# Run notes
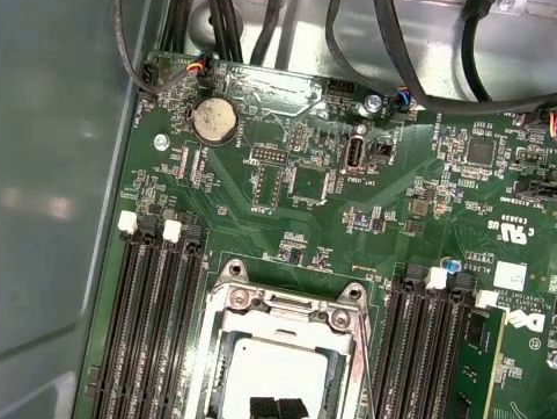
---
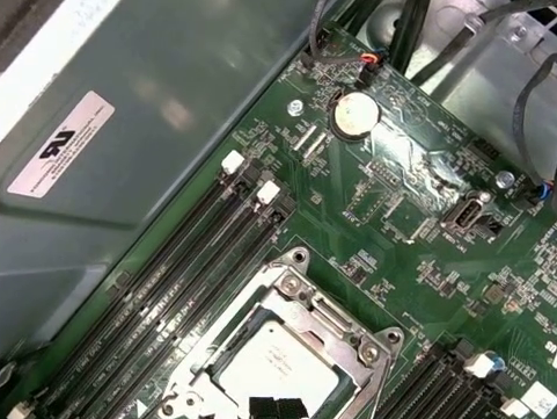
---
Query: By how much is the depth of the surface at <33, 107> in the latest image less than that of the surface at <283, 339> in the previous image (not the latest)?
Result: 135 mm
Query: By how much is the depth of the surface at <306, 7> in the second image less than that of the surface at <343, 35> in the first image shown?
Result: 40 mm
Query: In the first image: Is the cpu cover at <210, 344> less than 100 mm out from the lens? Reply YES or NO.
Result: NO
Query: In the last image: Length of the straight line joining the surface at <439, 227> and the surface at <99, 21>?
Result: approx. 182 mm
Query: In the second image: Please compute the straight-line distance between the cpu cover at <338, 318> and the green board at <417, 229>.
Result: approx. 55 mm
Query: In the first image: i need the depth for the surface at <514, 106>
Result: approx. 209 mm
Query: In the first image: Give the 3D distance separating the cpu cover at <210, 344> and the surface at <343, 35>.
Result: approx. 164 mm
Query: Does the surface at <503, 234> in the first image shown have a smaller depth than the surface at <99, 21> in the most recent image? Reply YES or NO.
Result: NO
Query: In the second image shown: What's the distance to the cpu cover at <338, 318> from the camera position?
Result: approx. 205 mm
